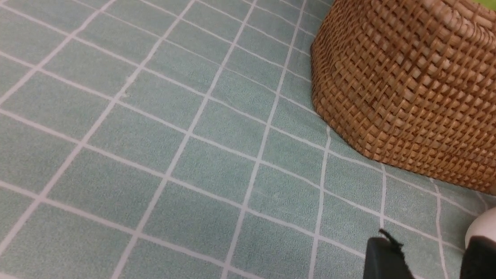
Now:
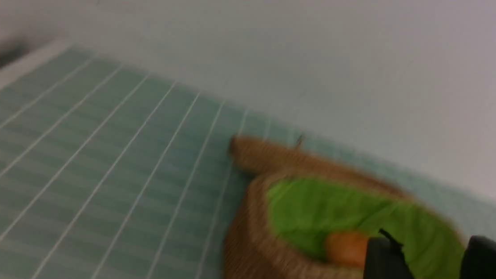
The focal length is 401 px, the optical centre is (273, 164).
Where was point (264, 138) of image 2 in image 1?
out of view
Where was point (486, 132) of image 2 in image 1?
out of view
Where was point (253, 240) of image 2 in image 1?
out of view
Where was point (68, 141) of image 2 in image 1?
out of view
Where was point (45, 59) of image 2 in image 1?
out of view
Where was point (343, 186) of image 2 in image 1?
out of view
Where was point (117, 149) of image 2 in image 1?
out of view
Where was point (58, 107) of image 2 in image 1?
out of view
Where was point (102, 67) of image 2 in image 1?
out of view
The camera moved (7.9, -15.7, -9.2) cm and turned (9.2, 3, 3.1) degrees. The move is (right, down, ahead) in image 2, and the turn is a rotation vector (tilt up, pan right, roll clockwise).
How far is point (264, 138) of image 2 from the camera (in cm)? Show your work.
Same point in image 1: out of view, so can't triangulate
Depth ≈ 74.2 cm
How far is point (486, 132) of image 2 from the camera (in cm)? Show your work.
Same point in image 1: out of view, so can't triangulate
Depth ≈ 77.9 cm
